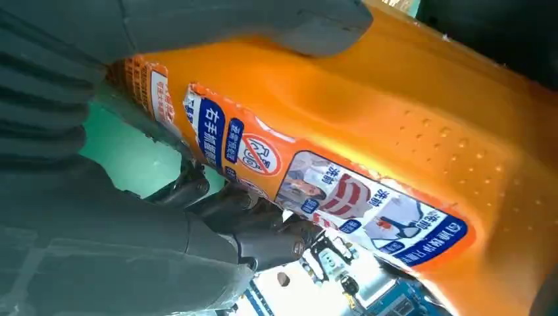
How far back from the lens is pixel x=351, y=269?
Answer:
3.13 m
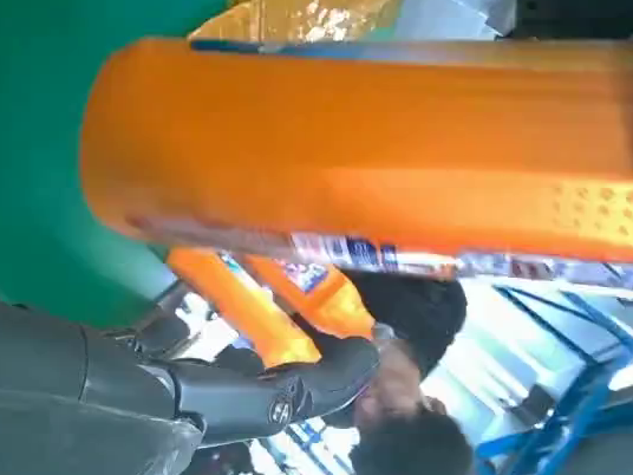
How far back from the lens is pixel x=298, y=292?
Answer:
0.70 m
